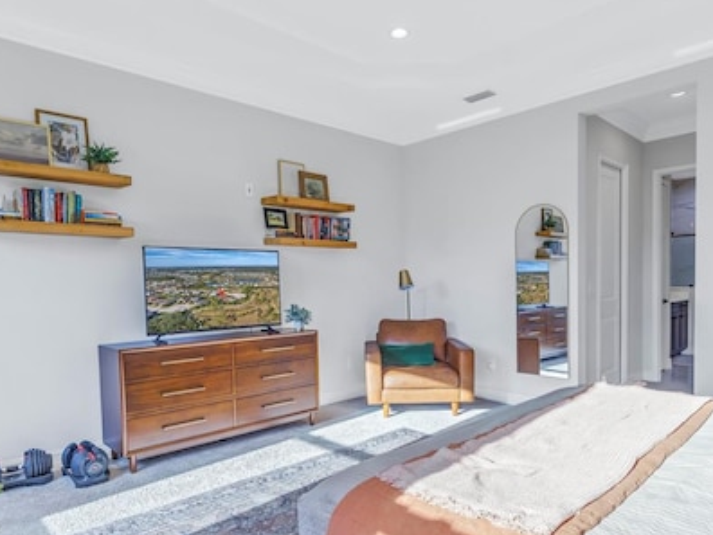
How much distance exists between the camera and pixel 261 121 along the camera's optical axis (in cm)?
457

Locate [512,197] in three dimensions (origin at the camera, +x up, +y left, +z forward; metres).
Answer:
(0.63, -1.45, 4.77)

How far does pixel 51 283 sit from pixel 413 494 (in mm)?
3044

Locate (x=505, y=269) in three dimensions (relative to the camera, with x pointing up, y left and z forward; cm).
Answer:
(-3, -140, 479)

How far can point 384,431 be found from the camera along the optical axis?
3.85 m

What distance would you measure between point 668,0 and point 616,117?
1.82m

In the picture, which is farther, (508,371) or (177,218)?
(508,371)

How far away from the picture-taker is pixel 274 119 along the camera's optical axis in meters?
4.65

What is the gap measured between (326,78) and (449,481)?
362cm

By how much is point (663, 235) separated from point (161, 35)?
5.19m

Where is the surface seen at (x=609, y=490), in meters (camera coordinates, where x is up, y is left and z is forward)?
(-0.61, -0.69, 1.32)

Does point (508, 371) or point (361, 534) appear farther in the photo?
point (508, 371)

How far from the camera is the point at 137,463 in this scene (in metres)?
3.32

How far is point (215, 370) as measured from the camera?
3613mm

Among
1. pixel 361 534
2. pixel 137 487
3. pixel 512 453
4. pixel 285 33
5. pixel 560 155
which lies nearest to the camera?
pixel 361 534

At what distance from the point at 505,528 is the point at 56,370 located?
10.7 ft

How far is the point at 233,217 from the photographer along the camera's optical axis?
14.3 feet

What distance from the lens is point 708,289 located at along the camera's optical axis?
3605 millimetres

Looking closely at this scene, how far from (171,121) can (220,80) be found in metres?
0.51

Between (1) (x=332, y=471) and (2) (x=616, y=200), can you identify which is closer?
(1) (x=332, y=471)

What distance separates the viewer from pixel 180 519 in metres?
2.52

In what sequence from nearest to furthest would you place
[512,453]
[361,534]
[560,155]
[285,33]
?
[361,534] → [512,453] → [285,33] → [560,155]

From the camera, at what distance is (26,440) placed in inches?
129
